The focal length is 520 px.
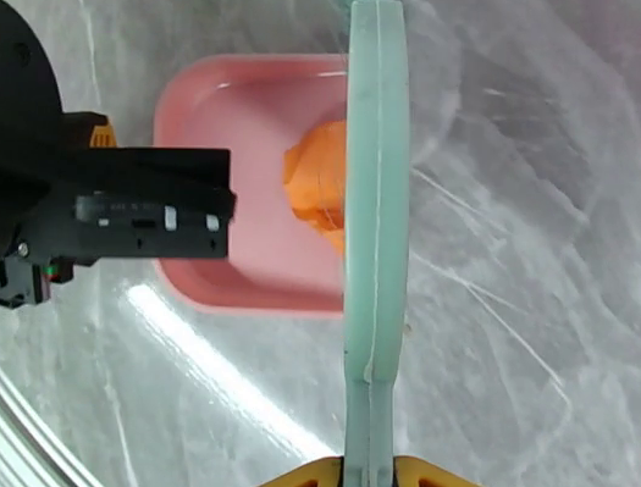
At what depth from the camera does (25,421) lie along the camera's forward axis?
0.360 m

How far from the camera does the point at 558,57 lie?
260mm

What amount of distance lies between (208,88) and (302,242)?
106 mm

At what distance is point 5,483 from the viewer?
37.6cm

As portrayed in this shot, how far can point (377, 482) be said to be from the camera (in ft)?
0.246

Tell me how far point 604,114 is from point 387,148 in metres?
0.244

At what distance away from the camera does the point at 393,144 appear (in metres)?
0.075

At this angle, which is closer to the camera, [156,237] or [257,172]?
[156,237]

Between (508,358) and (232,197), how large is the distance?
0.183m

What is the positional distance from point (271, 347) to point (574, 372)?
181 millimetres

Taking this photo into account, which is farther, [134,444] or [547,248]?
[134,444]

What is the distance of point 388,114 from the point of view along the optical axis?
76mm

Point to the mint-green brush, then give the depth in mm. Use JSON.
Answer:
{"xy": [375, 188], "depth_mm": 74}

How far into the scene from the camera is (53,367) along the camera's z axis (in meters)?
0.346

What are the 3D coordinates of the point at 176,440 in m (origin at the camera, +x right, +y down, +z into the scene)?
(-0.101, 0.135, 0.325)

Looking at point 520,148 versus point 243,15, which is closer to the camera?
point 520,148

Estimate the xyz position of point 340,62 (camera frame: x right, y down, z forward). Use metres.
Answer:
(0.010, -0.100, 0.275)

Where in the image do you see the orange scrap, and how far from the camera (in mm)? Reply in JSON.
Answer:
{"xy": [313, 183], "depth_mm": 275}

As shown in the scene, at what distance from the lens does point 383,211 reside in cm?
7.4
